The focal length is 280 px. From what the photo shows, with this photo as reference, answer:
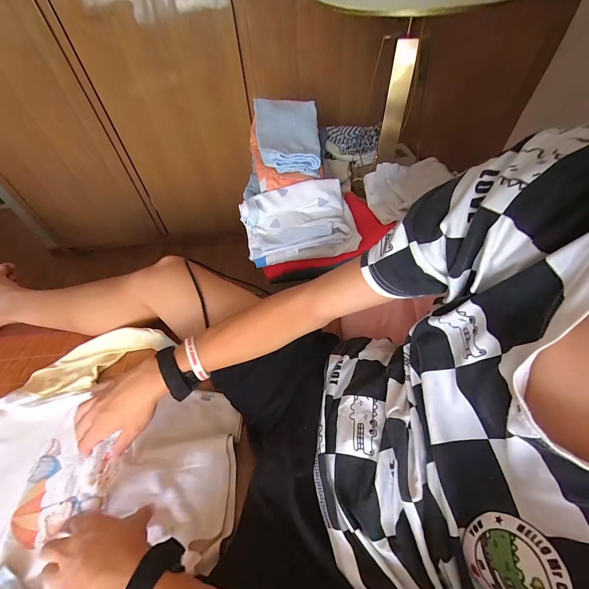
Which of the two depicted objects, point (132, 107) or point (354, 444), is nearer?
point (354, 444)

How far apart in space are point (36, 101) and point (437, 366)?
1566mm

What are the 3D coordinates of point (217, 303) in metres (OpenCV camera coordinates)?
(-0.134, 0.015, 0.484)

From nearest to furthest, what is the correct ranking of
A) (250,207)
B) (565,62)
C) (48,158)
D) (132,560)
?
(132,560) < (565,62) < (250,207) < (48,158)

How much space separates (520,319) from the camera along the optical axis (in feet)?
0.654

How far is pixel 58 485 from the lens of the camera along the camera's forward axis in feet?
1.412

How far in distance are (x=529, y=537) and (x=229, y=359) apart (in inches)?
13.38

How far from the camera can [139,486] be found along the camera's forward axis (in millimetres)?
427

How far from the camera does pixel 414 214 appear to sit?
0.279 m

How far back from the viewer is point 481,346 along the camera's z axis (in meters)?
0.242

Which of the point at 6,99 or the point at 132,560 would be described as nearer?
the point at 132,560

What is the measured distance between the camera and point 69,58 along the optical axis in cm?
96.7

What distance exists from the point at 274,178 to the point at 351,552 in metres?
0.634

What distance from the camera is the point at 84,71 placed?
100.0 cm

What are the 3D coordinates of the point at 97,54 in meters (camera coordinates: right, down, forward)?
(-0.691, -0.844, 0.974)

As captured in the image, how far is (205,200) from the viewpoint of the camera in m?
1.568

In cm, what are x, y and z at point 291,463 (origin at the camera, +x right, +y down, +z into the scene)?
(-0.3, 18.5, 30.3)

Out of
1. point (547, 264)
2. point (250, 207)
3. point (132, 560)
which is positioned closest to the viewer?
point (547, 264)

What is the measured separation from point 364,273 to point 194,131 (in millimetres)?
1258

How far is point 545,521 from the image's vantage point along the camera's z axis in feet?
0.648

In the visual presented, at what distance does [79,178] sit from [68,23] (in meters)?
0.592

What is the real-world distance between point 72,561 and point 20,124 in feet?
4.975
